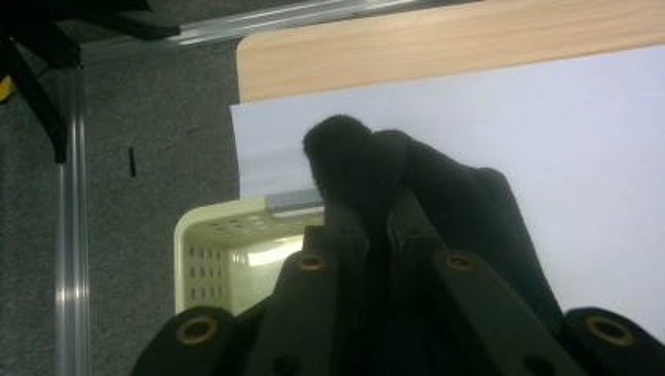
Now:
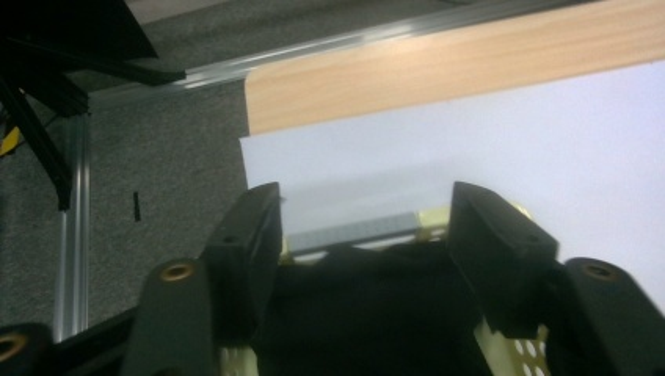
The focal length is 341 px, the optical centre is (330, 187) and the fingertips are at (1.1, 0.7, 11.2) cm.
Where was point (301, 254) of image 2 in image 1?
[281, 211]
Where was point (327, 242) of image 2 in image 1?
[308, 201]
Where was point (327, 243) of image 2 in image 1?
[308, 202]
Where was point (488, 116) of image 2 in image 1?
[458, 96]
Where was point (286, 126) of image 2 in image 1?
[274, 95]
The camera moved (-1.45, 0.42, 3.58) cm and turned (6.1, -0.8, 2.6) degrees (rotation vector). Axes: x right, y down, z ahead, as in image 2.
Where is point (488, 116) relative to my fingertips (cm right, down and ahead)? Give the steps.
In image 1: (458, 96)
Lens distortion: small
Corrected for the turn = (458, 96) rotated by (-6.1, 0.8, -2.6) degrees = (457, 128)
Parallax in x = 457 − 488 = -31 px
Pixels from centre = 457 − 330 = 127 px
Depth = (focal length × move right − pixels from centre × move ahead) / parallax = (341 × (-1.45) − 127 × 3.58) / (-31) = (-494.45 − 454.66) / (-31) = -949.11 / (-31) = 30.6 cm
Right of the camera = (x − centre x) × depth / focal length = (488 − 330) × 30.6 / 341 = 14.2 cm
Down from the camera = (y − centre y) × depth / focal length = (116 − 187) × 30.6 / 341 = -6.4 cm
From the fingertips = (right, down, depth) − fingertips = (14.2, -6.4, 30.6) − (1.1, 0.7, 11.2) = (13.1, -7.1, 19.4) cm
Would the fingertips close on that exact spot? no
